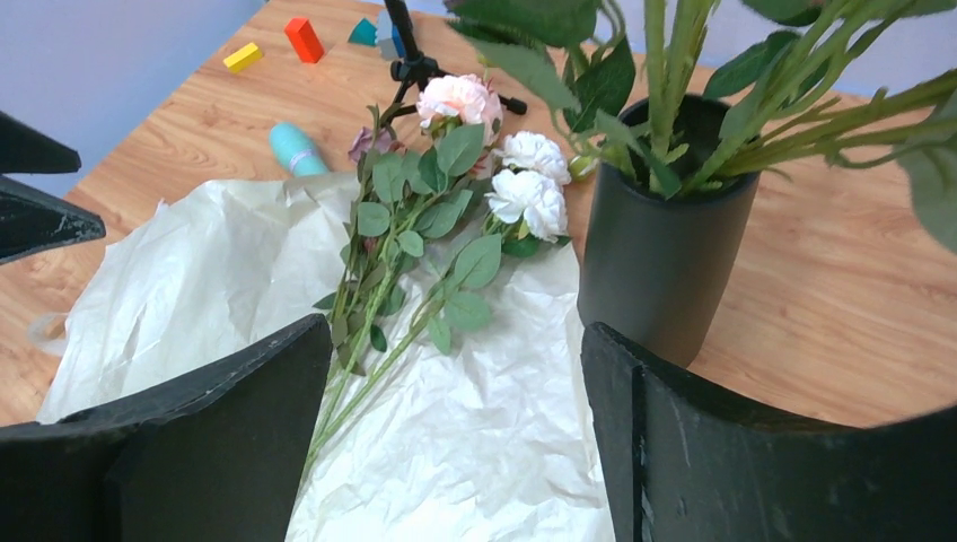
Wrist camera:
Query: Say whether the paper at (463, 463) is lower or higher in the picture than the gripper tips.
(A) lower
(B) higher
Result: A
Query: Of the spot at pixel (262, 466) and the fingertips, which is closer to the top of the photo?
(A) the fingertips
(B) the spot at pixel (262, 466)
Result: A
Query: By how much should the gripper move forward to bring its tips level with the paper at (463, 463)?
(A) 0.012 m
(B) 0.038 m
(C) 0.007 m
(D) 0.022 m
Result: B
